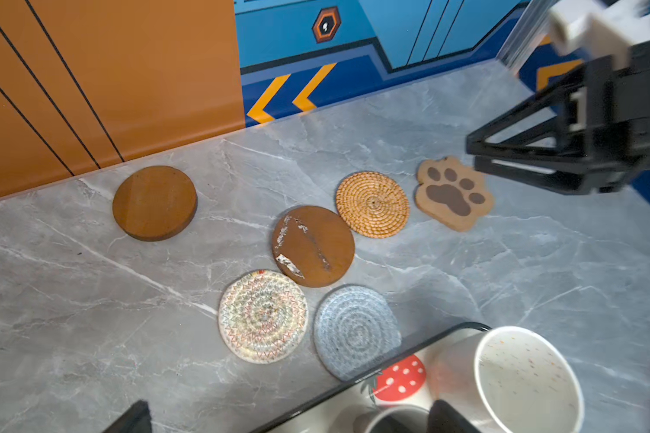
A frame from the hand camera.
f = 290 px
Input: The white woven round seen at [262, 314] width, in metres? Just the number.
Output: 0.105
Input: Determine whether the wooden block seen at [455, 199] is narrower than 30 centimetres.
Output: yes
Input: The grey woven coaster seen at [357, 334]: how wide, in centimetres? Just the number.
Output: 10.4
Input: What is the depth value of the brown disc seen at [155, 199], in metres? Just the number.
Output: 0.396
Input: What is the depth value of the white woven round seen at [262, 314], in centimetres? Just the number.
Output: 34.7
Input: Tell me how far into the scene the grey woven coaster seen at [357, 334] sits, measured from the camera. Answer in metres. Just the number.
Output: 0.345
